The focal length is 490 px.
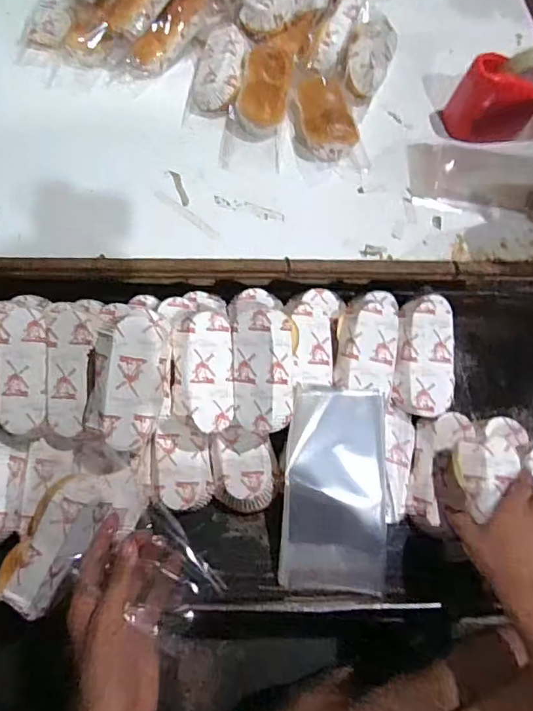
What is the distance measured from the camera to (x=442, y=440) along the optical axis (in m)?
0.633

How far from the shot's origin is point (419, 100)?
787 millimetres

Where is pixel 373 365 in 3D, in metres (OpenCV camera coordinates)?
(0.129, 0.009, 0.619)

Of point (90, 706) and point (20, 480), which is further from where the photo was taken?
point (20, 480)

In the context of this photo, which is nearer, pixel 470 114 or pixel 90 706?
pixel 90 706

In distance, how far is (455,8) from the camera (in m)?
0.902

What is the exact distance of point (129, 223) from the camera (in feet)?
2.093

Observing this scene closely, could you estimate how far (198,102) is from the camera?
27.93 inches

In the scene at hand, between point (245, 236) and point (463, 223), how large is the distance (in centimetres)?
30.2

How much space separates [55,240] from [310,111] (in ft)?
1.352

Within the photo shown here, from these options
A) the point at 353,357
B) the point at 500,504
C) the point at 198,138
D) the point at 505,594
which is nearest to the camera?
the point at 505,594

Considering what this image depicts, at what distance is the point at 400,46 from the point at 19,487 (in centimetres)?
91.9

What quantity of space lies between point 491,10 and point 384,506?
93.6 cm

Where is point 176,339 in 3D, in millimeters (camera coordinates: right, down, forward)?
(-107, -21, 570)

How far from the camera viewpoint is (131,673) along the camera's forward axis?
34.4 cm

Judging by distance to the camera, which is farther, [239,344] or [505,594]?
[239,344]

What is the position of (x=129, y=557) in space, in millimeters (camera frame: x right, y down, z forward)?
(-101, 146, 367)

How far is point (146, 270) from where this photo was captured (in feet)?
2.074

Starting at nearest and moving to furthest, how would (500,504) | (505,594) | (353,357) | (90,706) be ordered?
(90,706), (505,594), (500,504), (353,357)

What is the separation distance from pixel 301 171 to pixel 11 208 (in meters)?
0.417

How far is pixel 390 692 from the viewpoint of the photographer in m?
0.558

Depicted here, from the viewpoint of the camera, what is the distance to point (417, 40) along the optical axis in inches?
33.53

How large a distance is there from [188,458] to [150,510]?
0.252 ft
